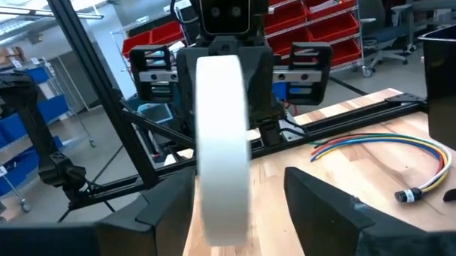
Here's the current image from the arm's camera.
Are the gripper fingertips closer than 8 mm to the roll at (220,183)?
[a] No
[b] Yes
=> a
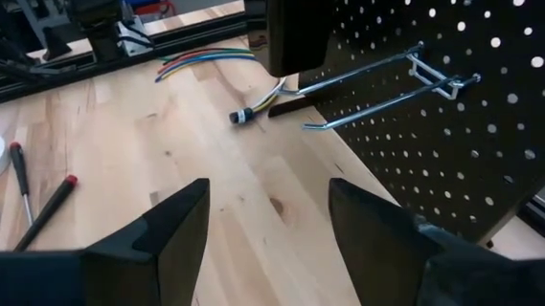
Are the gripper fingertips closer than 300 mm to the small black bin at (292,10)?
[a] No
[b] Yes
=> b
